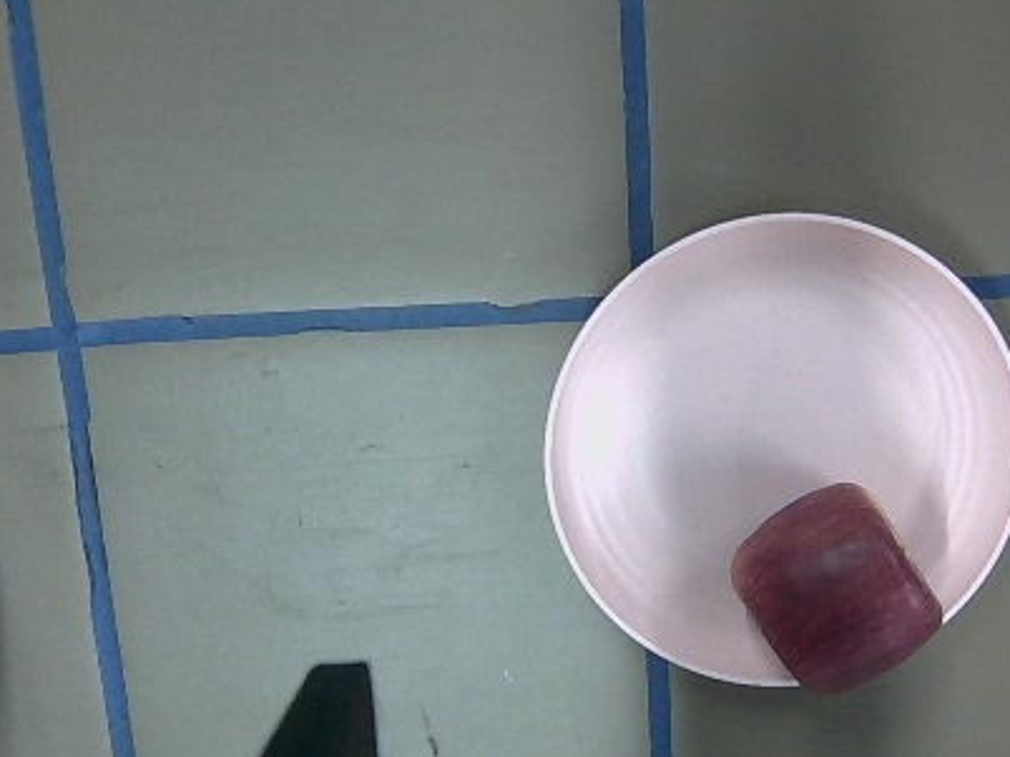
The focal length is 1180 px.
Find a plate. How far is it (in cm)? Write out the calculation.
Pixel: (790, 355)
Edges: (560, 532), (1009, 351)
Size in pixels = sqrt((1009 - 560)**2 + (532 - 351)**2) = 484 px
True size ~ 19.5 cm
Distance from the camera = focal length * true size / size in pixels = 1180 * 19.5 / 484 = 47.5 cm
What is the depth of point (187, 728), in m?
0.517
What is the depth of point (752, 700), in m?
0.524
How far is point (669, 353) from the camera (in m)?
0.487
